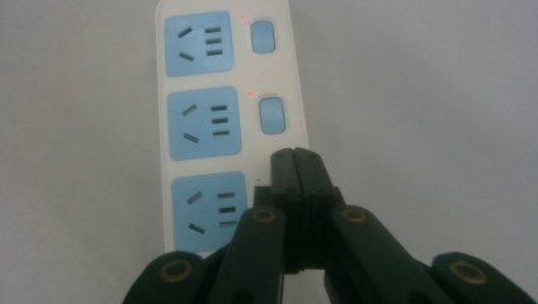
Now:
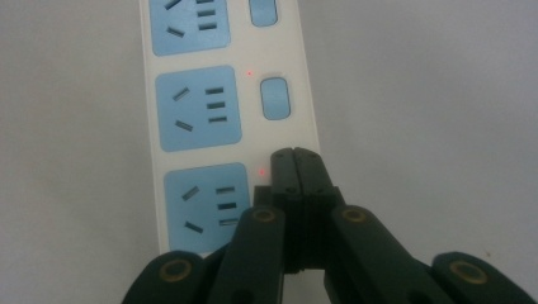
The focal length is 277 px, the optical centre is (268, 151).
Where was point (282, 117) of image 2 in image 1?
[278, 131]
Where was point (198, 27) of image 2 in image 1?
[206, 53]
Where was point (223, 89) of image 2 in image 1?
[227, 106]
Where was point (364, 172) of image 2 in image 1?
[353, 184]
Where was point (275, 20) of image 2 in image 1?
[274, 48]
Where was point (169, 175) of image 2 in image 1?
[176, 181]
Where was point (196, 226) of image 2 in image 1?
[198, 227]
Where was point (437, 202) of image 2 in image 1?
[419, 212]
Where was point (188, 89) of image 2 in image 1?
[196, 106]
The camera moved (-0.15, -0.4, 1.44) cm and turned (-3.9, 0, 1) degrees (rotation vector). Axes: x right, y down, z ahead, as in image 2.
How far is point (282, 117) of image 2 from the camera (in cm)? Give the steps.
In image 1: (278, 131)
Lens distortion: small
Corrected for the turn = (278, 131) rotated by (3.9, 0, -1) degrees = (278, 112)
Parallax in y = 112 - 117 = -5 px, too small to triangulate
Depth ≈ 11.5 cm
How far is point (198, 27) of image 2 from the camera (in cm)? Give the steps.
In image 1: (206, 53)
Lens distortion: small
Corrected for the turn = (206, 53) rotated by (3.9, 0, -1) degrees = (202, 32)
Parallax in y = 32 - 27 = 5 px, too small to triangulate
Depth ≈ 12.0 cm
